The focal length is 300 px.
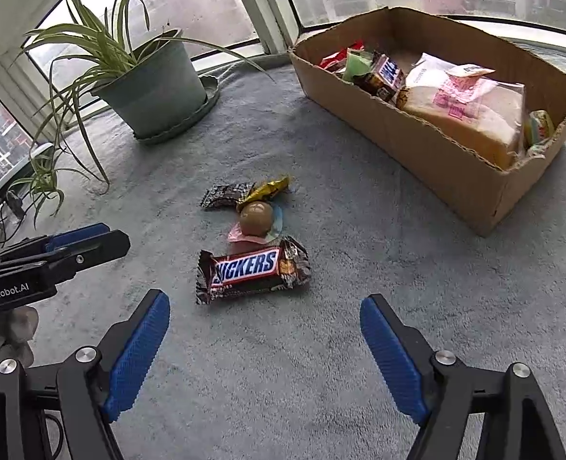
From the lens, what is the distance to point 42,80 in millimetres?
538

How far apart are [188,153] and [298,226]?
18.5 cm

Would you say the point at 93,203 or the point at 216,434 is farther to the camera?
the point at 93,203

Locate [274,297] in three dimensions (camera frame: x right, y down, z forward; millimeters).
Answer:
(-6, 46, 199)

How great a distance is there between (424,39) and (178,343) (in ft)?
1.324

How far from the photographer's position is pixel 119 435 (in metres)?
0.166

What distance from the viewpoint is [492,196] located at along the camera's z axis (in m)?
0.138

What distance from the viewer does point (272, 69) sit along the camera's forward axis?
38.8cm

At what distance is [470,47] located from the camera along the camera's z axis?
0.222m

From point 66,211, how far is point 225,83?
32.4 centimetres

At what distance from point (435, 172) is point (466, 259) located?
0.199 feet

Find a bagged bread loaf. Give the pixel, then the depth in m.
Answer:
(471,113), 0.174 m

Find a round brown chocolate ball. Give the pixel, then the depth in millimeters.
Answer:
(256,217), 223 millimeters

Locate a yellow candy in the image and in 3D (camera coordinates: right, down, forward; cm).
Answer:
(267,188), at (-1.2, -3.2, 23.0)

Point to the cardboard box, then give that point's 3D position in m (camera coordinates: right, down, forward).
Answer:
(443, 157), at (0.099, -0.043, 0.160)

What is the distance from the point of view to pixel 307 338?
17.6 cm

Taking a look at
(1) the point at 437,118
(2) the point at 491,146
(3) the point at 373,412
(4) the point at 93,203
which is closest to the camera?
(3) the point at 373,412

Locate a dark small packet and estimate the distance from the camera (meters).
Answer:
(224, 195), 0.257 meters

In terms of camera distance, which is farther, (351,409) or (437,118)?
(437,118)

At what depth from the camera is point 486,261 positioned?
0.526 feet

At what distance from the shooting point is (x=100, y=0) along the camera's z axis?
1.172 feet

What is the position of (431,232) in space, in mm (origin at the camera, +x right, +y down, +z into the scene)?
(102, 2, 186)

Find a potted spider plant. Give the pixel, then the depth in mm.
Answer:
[154, 92], 312 mm
